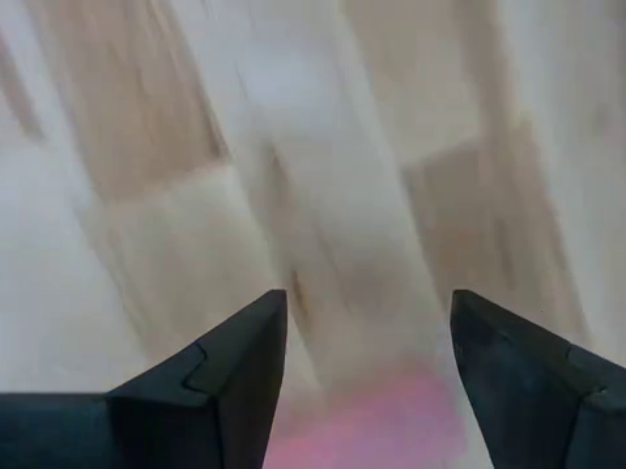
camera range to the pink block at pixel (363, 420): 12.8 cm
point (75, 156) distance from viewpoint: 11.2 cm
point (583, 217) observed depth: 12.7 cm
